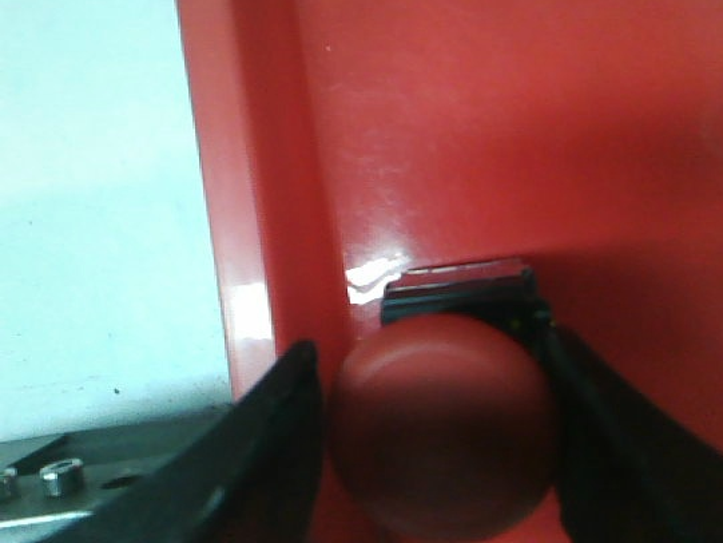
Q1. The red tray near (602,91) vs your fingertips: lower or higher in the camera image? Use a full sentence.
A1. The red tray near (602,91) is higher in the camera image.

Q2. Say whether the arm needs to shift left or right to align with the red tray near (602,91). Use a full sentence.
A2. Horizontally, the red tray near (602,91) is offset from the gripper to the right.

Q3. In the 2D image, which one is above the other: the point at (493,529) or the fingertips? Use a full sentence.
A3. In the 2D image, the fingertips are above the point at (493,529).

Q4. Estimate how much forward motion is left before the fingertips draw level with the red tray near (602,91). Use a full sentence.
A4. Projected onto the approach axis, the distance from the fingertips to the red tray near (602,91) comes to 0.07 m.

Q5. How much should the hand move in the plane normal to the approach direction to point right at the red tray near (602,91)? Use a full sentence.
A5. To center the red tray near (602,91) on the tool axis, the gripper moves 0.04 m right and 0.04 m up.

